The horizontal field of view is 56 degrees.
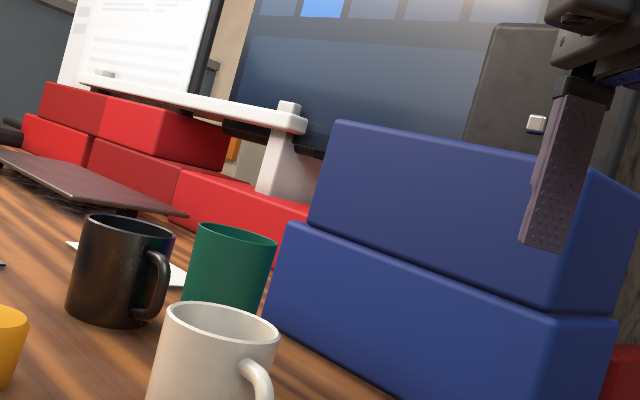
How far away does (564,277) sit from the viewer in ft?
1.657

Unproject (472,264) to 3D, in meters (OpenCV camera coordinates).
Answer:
(0.140, 0.059, 0.553)

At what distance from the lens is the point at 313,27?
123.9 centimetres

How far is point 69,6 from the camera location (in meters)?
2.936

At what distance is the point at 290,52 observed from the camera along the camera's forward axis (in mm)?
1274

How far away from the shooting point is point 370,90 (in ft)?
3.649

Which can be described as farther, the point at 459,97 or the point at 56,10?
the point at 56,10

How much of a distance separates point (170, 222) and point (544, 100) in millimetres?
895

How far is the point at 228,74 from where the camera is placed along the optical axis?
140.04 inches

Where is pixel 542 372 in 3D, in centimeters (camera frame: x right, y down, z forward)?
(18.4, 14.3, 49.9)

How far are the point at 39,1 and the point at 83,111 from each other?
58.49 inches

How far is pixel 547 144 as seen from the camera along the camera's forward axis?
0.962 feet

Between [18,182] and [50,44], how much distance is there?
192.3 cm

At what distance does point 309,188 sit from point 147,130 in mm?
469

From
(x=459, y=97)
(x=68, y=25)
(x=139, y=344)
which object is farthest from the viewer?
(x=68, y=25)

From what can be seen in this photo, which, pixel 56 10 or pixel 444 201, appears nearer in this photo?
pixel 444 201

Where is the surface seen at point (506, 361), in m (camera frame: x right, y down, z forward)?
(0.160, 0.139, 0.518)

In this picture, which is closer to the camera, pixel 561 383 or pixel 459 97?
pixel 561 383

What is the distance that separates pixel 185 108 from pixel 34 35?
1.828m

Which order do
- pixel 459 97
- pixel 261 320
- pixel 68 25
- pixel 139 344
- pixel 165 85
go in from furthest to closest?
1. pixel 68 25
2. pixel 165 85
3. pixel 459 97
4. pixel 139 344
5. pixel 261 320

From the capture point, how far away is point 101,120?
165.3 cm

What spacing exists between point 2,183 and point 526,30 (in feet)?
3.385

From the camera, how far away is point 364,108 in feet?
3.659
